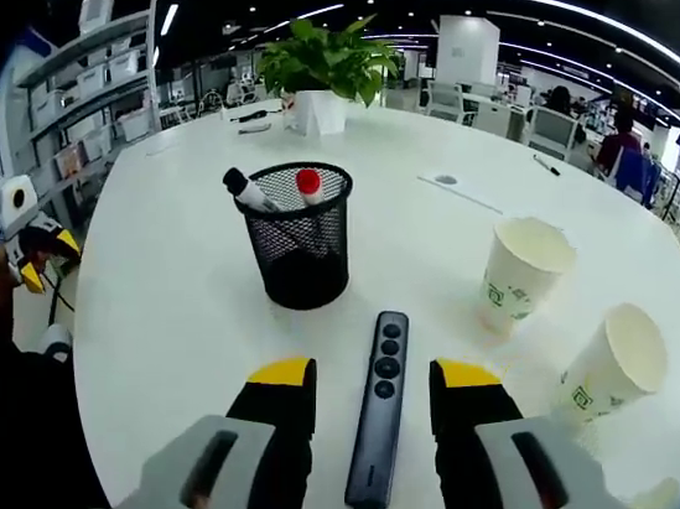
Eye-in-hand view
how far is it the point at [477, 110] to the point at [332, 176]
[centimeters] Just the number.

316.8

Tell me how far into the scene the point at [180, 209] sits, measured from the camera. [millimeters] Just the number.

368

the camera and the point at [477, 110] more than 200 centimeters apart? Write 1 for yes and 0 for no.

1

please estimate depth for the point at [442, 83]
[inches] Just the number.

99.5

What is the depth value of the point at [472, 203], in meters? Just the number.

0.354

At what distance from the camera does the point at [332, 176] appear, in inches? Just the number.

8.2

